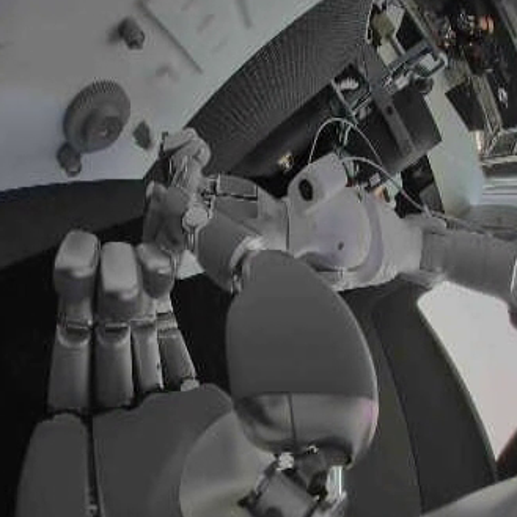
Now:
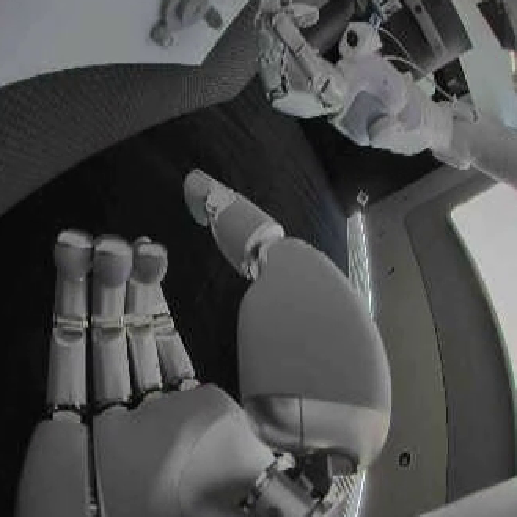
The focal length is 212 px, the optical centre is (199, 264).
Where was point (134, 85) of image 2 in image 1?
[54, 203]
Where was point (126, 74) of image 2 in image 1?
[39, 195]
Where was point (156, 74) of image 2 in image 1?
[82, 191]
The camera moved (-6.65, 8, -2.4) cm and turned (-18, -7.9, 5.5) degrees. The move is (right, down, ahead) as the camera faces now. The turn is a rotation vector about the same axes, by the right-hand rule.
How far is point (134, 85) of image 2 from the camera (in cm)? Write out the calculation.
Same point in image 1: (54, 203)
Lens distortion: too large to triangulate
Estimated depth ≈ 23.5 cm
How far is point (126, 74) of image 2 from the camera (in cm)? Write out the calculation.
Same point in image 1: (39, 195)
Lens distortion: too large to triangulate
Estimated depth ≈ 20.5 cm
